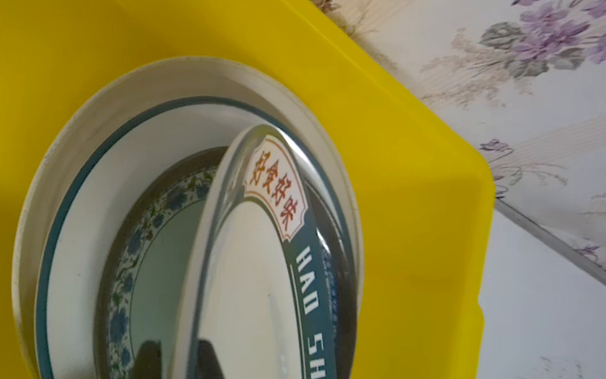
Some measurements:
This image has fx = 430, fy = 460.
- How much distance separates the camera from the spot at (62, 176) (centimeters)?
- 16.2 cm
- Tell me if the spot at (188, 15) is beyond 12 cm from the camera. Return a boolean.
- True
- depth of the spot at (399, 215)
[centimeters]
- 31.6 cm
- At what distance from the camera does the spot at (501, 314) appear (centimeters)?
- 46.3 cm
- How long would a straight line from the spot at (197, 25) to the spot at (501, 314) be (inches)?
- 14.5 in
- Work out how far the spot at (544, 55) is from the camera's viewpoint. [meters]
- 0.356 m
